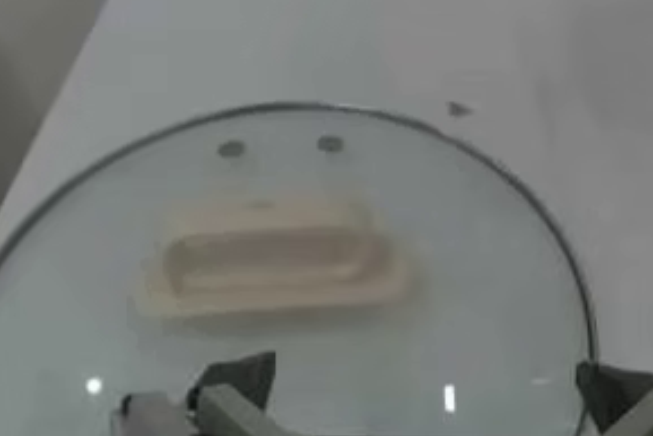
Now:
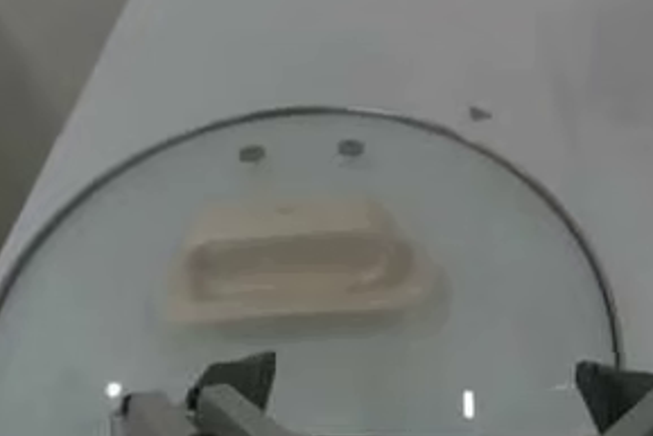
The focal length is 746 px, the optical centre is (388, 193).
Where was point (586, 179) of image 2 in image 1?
[565, 175]
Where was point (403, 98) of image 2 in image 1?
[384, 95]
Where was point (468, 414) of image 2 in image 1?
[450, 408]
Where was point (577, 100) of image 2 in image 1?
[556, 97]
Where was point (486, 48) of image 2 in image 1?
[467, 45]
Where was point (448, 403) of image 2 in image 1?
[429, 397]
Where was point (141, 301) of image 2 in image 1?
[120, 297]
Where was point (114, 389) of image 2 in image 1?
[94, 385]
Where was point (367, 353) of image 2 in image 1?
[346, 348]
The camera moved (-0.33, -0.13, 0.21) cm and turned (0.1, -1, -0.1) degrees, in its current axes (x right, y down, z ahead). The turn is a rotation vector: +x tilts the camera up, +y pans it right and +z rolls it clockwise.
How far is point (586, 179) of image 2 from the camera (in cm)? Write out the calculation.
Match in image 1: (565, 175)
Lens distortion: small
With the camera's turn undone = (565, 175) rotated by (-0.1, 1, 0.1) degrees = (579, 177)
Parallax in x = 579 - 586 = -7 px, too small to triangulate
Estimated depth ≈ 40.4 cm
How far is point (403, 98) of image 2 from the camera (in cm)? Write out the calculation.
Match in image 1: (384, 95)
Lens distortion: small
With the camera's turn undone = (384, 95) rotated by (-0.1, 1, 0.1) degrees = (397, 96)
Parallax in x = 397 - 403 = -6 px, too small to triangulate
Estimated depth ≈ 45.2 cm
